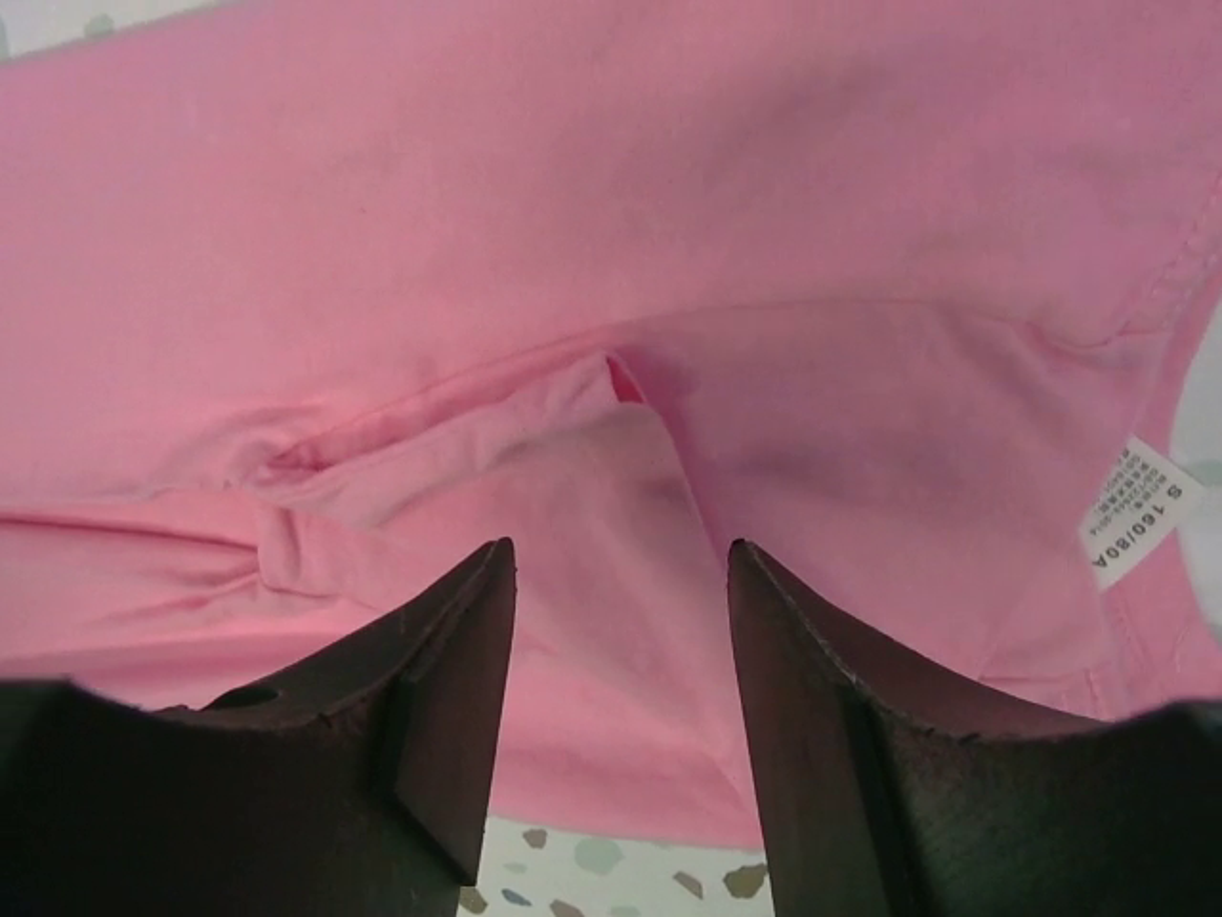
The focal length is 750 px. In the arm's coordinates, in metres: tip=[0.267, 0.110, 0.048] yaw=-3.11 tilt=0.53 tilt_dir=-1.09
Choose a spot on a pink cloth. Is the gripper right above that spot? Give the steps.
Pink cloth: at (384, 285)
Going straight down, the gripper lands at: (650, 503)
Error right in the image ~ -0.065 m
Error up in the image ~ 0.046 m
Image right, in the arm's axes = (cos(yaw), sin(yaw)) = (cos(-3.11), sin(-3.11)) = (-1.000, -0.032)
Image up, in the arm's axes = (-sin(yaw), cos(yaw)) = (0.032, -1.000)
Move = error right * image right + error up * image up = -0.065 * (-1.000, -0.032) + 0.046 * (0.032, -1.000) = (0.066, -0.044) m
Goal = tip + move = (0.267, 0.110) + (0.066, -0.044) = (0.333, 0.066) m
Length of the move = sqrt(0.066**2 + (-0.044)**2) = 0.079 m
Lined up (within 0.02 m)? 0.079 >= 0.02, so no
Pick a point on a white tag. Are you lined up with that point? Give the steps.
White tag: at (1152, 495)
Going straight down, the gripper lands at: (650, 503)
Error right in the image ~ 0.105 m
Error up in the image ~ 0.009 m
Image right, in the arm's axes = (cos(yaw), sin(yaw)) = (cos(-3.11), sin(-3.11)) = (-1.000, -0.032)
Image up, in the arm's axes = (-sin(yaw), cos(yaw)) = (0.032, -1.000)
Move = error right * image right + error up * image up = 0.105 * (-1.000, -0.032) + 0.009 * (0.032, -1.000) = (-0.105, -0.012) m
Goal = tip + move = (0.267, 0.110) + (-0.105, -0.012) = (0.162, 0.098) m
Length of the move = sqrt((-0.105)**2 + (-0.012)**2) = 0.106 m
Lined up (within 0.02 m)? 0.106 >= 0.02, so no
